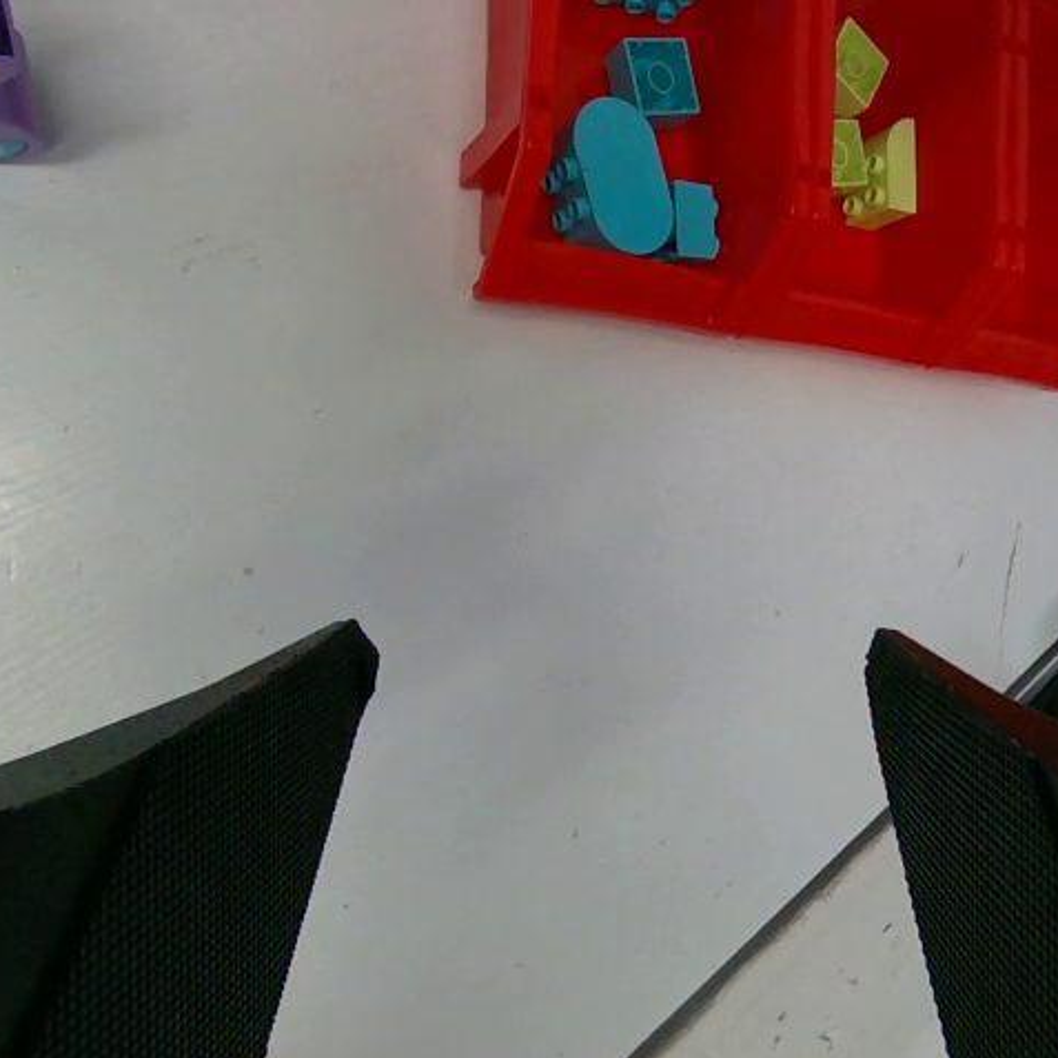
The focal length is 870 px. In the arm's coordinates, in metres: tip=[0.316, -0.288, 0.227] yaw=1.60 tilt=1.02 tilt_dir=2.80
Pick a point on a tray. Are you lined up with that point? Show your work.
Tray: pixel (608, 278)
Spot straight below the gripper: (359, 597)
Offset right in the image ≈ 0.086 m
Offset up in the image ≈ 0.127 m
Image right, in the arm's axes = (cos(yaw), sin(yaw)) = (cos(1.60), sin(1.60)) = (-0.029, 1.000)
Image up, in the arm's axes = (-sin(yaw), cos(yaw)) = (-1.000, -0.029)
Move = offset right × image right + offset up × image up = 0.086 × (-0.029, 1.000) + 0.127 × (-1.000, -0.029) = (-0.129, 0.082) m
Goal = tip + move = (0.316, -0.288) + (-0.129, 0.082) = (0.187, -0.206) m
Distance to move = √((-0.129)² + 0.082²) = 0.153 m
Lined up (within 0.02 m)? 0.153 ≥ 0.02, so no
